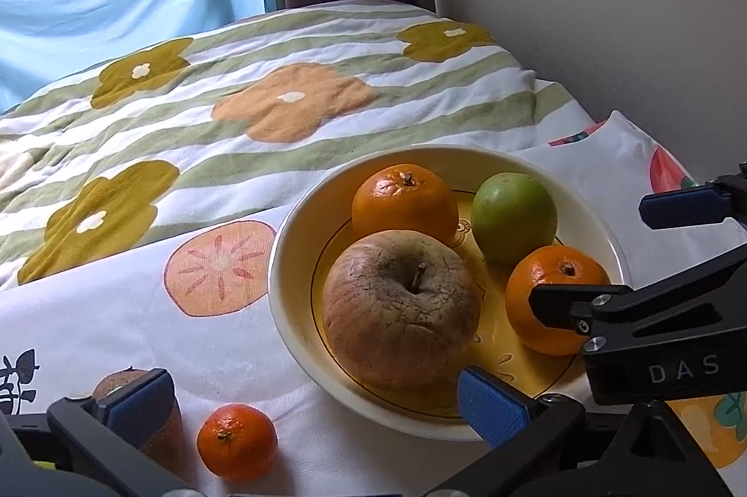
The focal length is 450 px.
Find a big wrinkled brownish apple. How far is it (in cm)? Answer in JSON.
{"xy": [401, 299], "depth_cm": 17.5}
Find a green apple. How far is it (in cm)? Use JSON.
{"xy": [515, 213], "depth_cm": 22.7}
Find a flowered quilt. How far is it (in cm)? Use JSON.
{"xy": [187, 134], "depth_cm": 73.9}
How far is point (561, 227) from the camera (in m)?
0.251
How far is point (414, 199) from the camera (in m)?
0.230
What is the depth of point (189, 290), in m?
0.281
